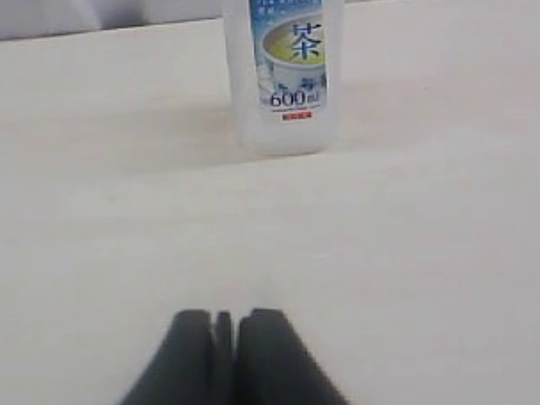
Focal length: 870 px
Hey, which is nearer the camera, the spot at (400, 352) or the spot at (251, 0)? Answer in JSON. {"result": "spot at (400, 352)"}
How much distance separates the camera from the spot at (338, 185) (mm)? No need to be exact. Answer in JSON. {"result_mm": 474}
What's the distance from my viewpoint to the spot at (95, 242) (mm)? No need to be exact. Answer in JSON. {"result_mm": 444}
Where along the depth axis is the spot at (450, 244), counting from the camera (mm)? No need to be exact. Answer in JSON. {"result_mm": 427}
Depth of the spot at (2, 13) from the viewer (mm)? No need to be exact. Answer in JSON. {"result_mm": 644}
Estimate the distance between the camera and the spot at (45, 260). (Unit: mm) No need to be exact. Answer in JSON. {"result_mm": 434}
